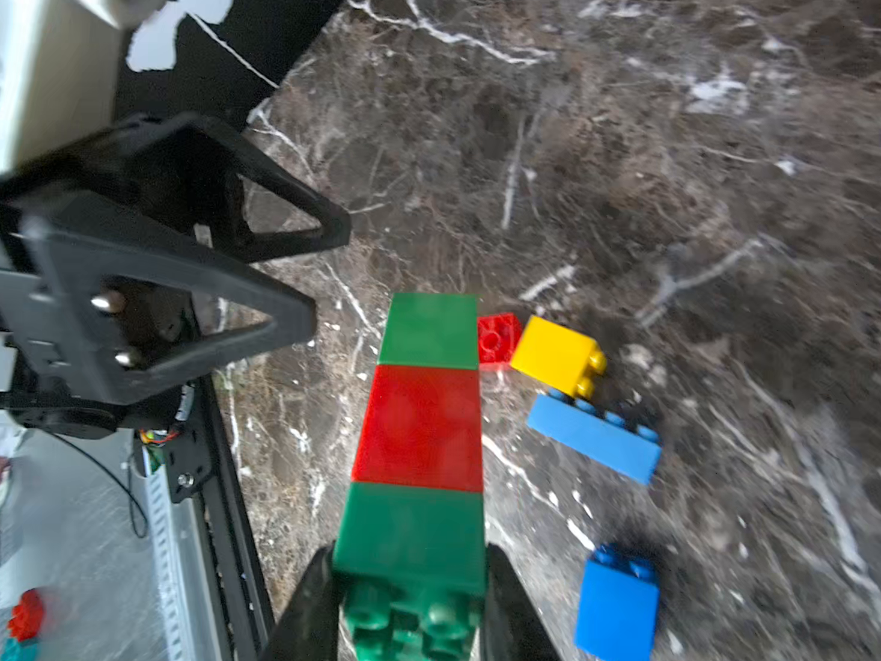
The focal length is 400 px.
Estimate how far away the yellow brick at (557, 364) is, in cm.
21.3
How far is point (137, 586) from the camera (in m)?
0.422
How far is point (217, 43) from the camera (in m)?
0.500
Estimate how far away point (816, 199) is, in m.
0.212
